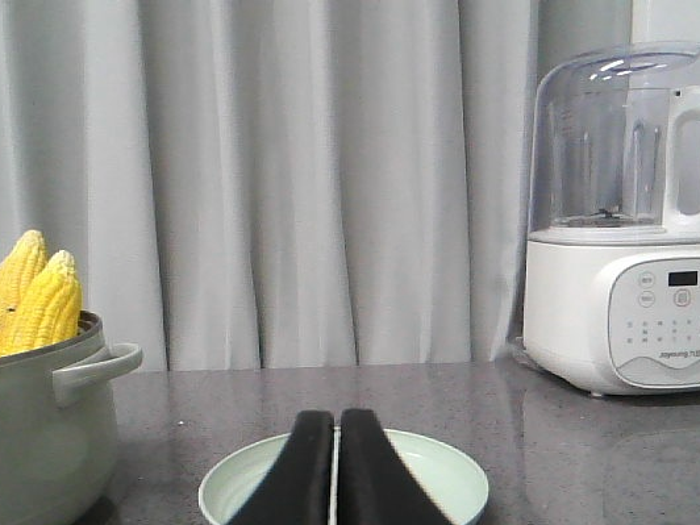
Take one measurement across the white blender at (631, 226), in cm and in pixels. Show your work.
True size ≈ 35.6 cm
Opposite edges: (623, 47), (640, 392)
Apparent size = sqrt((640 - 623)^2 + (392 - 47)^2) = 345 px
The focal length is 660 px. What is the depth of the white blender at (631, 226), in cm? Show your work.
Depth = focal length * true size / apparent size = 660 * 35.6 / 345 = 68.1 cm
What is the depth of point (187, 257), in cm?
86.4
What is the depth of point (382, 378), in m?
0.813
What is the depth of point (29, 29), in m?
0.802
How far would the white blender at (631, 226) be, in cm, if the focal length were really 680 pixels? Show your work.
Depth = focal length * true size / apparent size = 680 * 35.6 / 345 = 70.2 cm
